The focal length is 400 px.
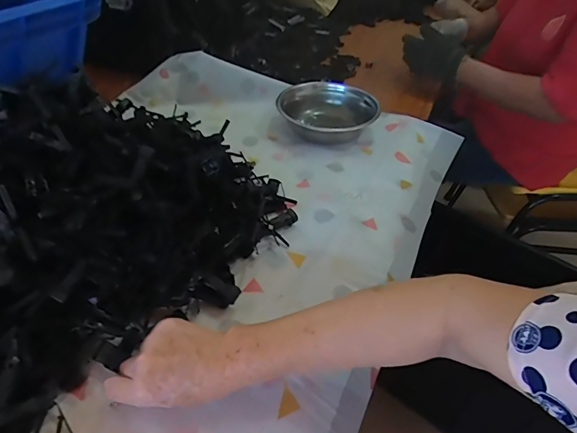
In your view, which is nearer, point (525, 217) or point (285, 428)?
point (285, 428)

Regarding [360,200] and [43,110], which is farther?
[360,200]

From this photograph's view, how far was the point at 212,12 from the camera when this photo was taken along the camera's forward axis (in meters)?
0.98

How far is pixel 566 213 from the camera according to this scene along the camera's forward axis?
3.296ft

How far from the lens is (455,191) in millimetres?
1459

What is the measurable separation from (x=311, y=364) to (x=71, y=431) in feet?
0.80

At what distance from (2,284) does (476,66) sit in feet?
2.88

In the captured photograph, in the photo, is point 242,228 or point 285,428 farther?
point 242,228

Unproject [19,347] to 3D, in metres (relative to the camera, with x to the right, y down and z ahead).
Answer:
(-0.264, 0.129, 0.388)

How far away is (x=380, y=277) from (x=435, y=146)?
0.38 metres

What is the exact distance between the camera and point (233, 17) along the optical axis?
1.01 meters

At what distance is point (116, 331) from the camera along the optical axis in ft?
1.40

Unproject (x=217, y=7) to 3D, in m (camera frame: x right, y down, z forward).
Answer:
(-0.177, -0.519, 0.985)

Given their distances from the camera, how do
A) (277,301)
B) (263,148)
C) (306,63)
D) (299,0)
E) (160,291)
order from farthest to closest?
(299,0)
(306,63)
(263,148)
(277,301)
(160,291)

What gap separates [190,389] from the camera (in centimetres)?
36.6

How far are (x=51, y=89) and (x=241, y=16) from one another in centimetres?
65.9

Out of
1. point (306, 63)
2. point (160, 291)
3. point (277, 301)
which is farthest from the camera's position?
point (306, 63)

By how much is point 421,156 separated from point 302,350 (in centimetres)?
54.2

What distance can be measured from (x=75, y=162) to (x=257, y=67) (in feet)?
1.96

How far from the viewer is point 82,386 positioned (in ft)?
1.37

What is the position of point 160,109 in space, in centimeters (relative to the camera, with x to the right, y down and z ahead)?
(-27.9, -23.2, 86.0)

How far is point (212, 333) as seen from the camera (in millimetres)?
398

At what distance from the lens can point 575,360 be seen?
25.0 cm
